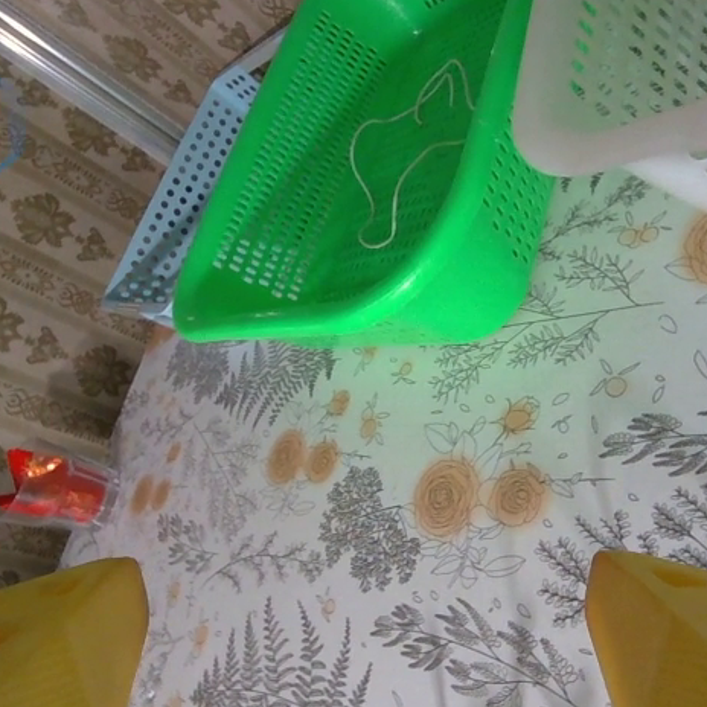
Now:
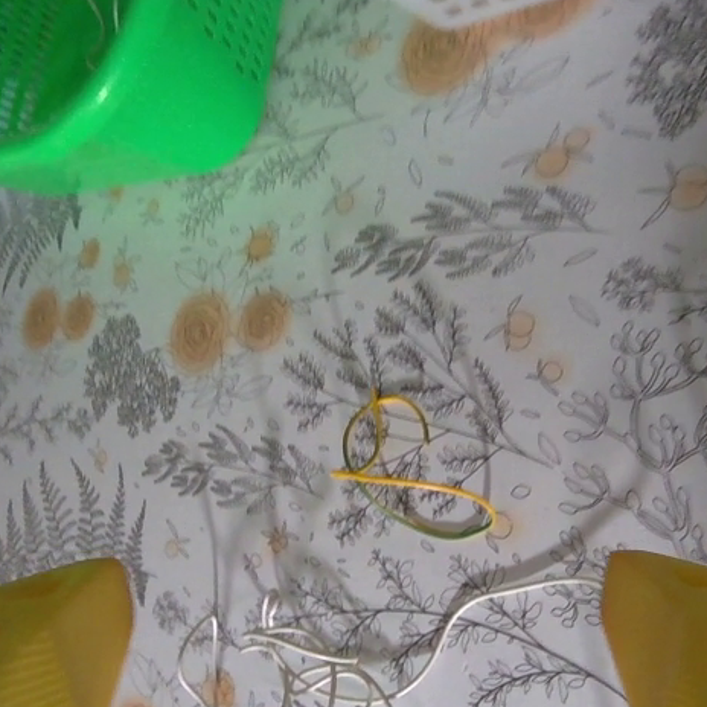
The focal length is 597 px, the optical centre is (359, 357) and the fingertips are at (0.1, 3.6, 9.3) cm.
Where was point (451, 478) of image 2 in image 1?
out of view
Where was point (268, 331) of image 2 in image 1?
[523, 508]
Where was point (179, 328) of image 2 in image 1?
[423, 489]
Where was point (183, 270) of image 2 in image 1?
[432, 432]
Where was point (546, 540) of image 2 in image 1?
out of view
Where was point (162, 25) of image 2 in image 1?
[468, 226]
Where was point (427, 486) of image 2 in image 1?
out of view
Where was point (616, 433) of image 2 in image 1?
out of view
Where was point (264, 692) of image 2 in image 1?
out of view
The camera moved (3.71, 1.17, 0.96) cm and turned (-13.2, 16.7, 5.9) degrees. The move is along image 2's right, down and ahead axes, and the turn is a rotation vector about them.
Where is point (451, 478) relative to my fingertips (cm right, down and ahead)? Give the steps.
In image 1: out of view, so can't triangulate
Depth by eye ≈ 21.3 cm
Right of the camera = (x - centre x) × depth / focal length = (451 - 359) × 21.3 / 597 = 3.3 cm
Down from the camera = (y - centre y) × depth / focal length = (478 - 357) × 21.3 / 597 = 4.3 cm
From the fingertips = (right, down, depth) - fingertips = (3.3, 4.3, 21.3) - (0.1, 3.6, 9.3) = (3.2, 0.7, 12.0) cm
Between the fingers? no
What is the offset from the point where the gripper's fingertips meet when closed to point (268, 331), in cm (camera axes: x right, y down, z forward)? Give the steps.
In image 1: (523, 508)
Lens distortion: small
Without the rotation = (523, 508) rotated by (13.2, -16.7, -5.9) degrees = (349, 356)
Disparity in x = 349 - 268 = 81 px
Pixels from centre = 349 - 359 = -10 px
Depth = (focal length × move right - pixels from centre × move ahead) / disparity = (597 × 3.71 - (-10) × 0.96) / 81 = (2214.87 - (-9.6)) / 81 = 2224.47 / 81 = 27.5 cm
Right of the camera = (x - centre x) × depth / focal length = (268 - 359) × 27.5 / 597 = -4.2 cm
Down from the camera = (y - centre y) × depth / focal length = (331 - 357) × 27.5 / 597 = -1.2 cm
From the fingertips = (right, down, depth) - fingertips = (-4.2, -1.2, 27.5) - (0.1, 3.6, 9.3) = (-4.3, -4.8, 18.2) cm
Between the fingers? no
